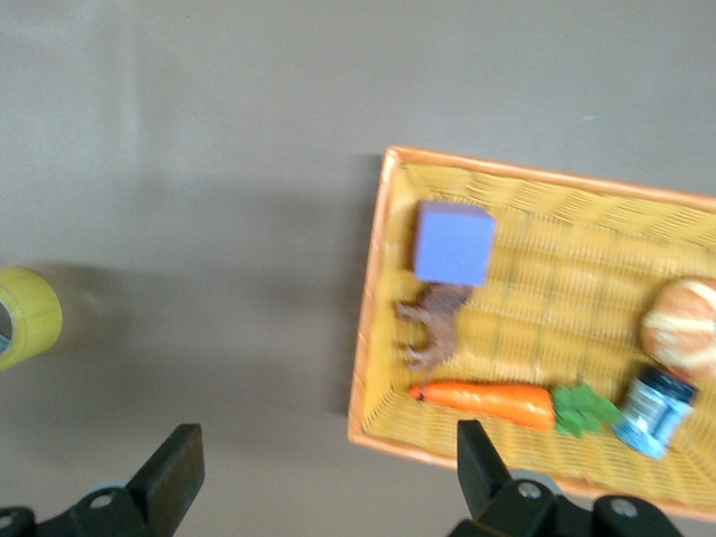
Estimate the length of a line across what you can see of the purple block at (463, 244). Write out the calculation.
Actual size ~ 6.4 cm
Opposite edges: (415, 239), (491, 248)
Size in pixels = sqrt((491 - 415)**2 + (248 - 239)**2) = 77 px
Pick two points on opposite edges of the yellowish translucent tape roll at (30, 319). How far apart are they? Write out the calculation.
Actual size ~ 9.6 cm
Opposite edges: (31, 271), (31, 357)
Size in pixels = 357 - 271 = 86 px
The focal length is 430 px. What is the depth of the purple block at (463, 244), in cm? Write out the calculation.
Depth = focal length * actual size / size in pixels = 430 * 6.4 / 77 = 35.7 cm
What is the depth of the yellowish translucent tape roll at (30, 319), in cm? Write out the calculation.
Depth = focal length * actual size / size in pixels = 430 * 9.6 / 86 = 48.0 cm
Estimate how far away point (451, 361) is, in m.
0.455
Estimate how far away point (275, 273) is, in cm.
46.4
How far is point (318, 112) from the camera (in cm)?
43.3
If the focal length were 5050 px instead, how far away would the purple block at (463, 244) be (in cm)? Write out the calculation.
Depth = focal length * actual size / size in pixels = 5050 * 6.4 / 77 = 419.7 cm
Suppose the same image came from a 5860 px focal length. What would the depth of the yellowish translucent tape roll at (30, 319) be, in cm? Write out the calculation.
Depth = focal length * actual size / size in pixels = 5860 * 9.6 / 86 = 654.1 cm
